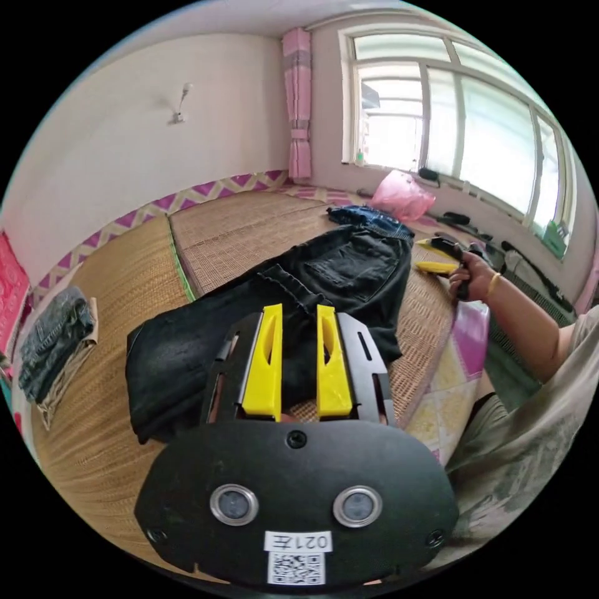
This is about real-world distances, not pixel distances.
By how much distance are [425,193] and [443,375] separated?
1.004 meters

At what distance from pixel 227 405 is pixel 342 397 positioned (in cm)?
4.7

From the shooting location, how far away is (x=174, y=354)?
9.09 inches

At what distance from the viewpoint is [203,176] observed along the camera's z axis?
127.9cm

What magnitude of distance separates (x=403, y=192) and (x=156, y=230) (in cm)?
151.1

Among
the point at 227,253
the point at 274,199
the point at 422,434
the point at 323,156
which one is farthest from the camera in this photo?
the point at 323,156

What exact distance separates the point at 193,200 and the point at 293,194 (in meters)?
0.996

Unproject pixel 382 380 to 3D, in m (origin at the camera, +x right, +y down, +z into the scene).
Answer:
(0.037, 0.035, 0.071)

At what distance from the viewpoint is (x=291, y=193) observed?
1.326 meters

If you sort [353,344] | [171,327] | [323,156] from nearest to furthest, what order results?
[353,344] → [171,327] → [323,156]

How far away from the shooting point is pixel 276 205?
0.988m

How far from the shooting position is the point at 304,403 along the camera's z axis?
20.8cm

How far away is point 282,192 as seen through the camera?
4.433 feet

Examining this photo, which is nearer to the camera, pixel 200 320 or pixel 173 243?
pixel 200 320

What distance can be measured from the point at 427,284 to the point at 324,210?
0.682m

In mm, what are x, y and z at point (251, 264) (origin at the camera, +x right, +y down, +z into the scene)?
(-136, -111, 468)

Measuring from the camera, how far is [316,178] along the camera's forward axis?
1.591m

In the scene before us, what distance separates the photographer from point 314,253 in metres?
0.431

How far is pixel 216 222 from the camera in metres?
0.805

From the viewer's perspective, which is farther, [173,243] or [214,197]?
[214,197]

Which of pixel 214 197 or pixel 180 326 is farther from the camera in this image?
pixel 214 197

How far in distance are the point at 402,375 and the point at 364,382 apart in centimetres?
23.1

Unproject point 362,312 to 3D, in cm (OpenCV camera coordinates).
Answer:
(10.9, 1.4, 29.4)
